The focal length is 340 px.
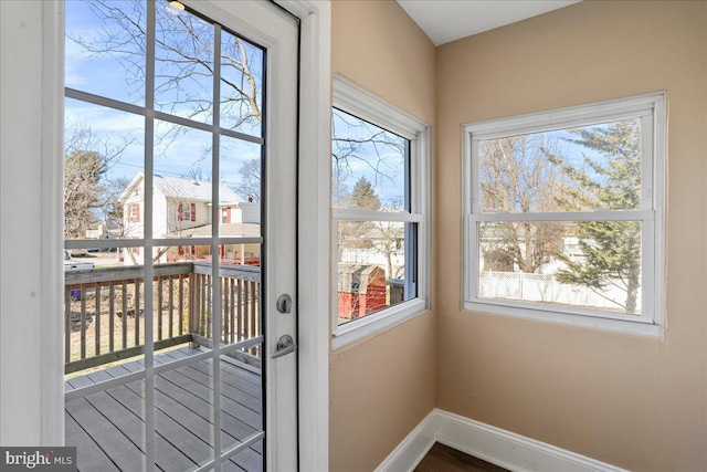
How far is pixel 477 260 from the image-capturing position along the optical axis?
2.18 metres

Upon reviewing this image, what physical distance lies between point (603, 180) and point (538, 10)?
986mm

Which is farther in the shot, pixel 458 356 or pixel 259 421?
pixel 458 356

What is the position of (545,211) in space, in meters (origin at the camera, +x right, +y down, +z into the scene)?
(1.10, -0.14, 1.96)

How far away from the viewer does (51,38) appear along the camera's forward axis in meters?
0.68

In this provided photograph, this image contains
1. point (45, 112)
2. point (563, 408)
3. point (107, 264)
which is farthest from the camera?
point (563, 408)

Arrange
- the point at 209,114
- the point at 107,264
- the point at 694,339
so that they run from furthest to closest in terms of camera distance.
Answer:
the point at 694,339
the point at 209,114
the point at 107,264

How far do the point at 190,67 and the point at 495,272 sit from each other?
75.2 inches

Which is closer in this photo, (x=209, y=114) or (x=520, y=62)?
(x=209, y=114)

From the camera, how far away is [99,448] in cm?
80

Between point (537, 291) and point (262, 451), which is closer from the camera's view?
point (262, 451)

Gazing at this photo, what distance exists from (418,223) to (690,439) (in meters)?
1.64

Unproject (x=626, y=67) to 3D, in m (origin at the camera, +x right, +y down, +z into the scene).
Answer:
(1.34, -0.82, 1.68)

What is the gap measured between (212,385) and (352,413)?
28.2 inches

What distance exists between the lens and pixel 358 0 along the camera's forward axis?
152cm

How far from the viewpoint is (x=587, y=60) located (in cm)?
177

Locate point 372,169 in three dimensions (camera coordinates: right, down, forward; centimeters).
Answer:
(10, -35, 179)

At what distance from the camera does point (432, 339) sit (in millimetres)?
2207

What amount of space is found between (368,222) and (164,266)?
1.03m

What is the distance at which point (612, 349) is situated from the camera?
175cm

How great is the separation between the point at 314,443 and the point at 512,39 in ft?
7.51

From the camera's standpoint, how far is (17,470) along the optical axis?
25.1 inches

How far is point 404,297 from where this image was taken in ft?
6.77
